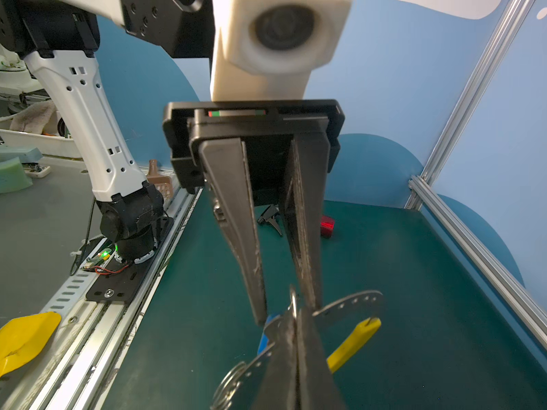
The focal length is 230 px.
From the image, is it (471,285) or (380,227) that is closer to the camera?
(471,285)

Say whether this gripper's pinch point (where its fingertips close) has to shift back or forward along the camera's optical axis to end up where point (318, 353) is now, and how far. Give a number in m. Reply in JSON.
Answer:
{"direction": "back", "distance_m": 0.023}

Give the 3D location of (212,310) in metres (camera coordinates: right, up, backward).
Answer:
(-0.105, -0.173, -0.428)

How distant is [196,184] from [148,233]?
364 mm

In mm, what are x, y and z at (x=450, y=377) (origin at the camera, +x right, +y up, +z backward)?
(300, -271, -381)

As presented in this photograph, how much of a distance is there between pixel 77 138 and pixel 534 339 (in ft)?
2.786

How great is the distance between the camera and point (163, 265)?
48.8cm

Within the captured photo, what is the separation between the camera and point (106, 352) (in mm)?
366

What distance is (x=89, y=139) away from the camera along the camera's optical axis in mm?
340

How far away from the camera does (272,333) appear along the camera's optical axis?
0.114 meters

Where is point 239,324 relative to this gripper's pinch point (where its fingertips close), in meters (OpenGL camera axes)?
(-0.065, -0.145, -0.316)

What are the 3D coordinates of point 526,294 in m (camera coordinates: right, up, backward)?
(0.499, -0.164, -0.425)

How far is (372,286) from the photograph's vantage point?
0.506 metres

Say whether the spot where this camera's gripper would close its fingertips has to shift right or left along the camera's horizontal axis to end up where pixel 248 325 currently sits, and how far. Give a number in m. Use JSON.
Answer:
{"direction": "left", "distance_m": 0.050}

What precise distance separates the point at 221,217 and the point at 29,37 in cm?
34.5

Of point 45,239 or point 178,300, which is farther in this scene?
point 45,239

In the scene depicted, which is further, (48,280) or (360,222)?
(360,222)

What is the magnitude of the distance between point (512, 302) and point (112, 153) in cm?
77.0

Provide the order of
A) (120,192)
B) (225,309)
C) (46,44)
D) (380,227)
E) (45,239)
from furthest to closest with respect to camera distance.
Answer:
(380,227), (45,239), (225,309), (120,192), (46,44)

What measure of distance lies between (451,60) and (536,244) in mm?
457

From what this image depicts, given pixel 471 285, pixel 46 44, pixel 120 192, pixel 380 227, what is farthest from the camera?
pixel 380 227

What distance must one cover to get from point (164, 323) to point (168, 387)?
8.8 centimetres

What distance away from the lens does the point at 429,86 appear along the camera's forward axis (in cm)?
59.1

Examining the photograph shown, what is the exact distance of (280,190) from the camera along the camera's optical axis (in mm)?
154

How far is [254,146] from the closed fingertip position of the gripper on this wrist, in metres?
0.084

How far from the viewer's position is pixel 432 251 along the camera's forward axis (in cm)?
61.7

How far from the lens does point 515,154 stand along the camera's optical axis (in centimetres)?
48.5
